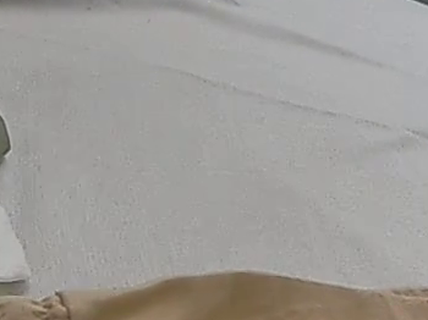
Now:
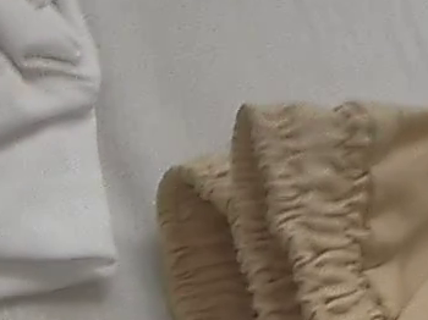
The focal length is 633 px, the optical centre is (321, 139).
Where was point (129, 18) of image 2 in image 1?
out of view
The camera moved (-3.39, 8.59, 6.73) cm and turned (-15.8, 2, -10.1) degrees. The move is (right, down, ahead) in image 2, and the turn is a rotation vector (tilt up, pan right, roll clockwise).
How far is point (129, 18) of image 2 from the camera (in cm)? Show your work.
In image 1: out of view, so can't triangulate
Estimated depth ≈ 20.3 cm
